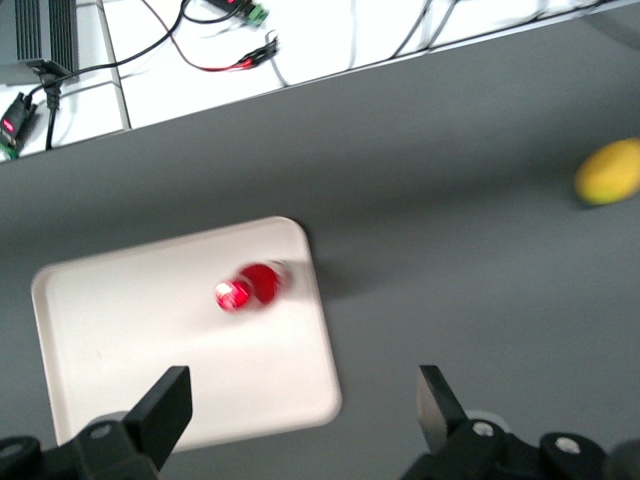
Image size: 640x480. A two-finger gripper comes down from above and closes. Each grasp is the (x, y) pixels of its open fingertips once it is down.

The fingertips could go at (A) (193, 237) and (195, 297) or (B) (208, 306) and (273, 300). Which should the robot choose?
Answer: B

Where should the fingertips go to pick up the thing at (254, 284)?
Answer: [[245, 319], [248, 262]]

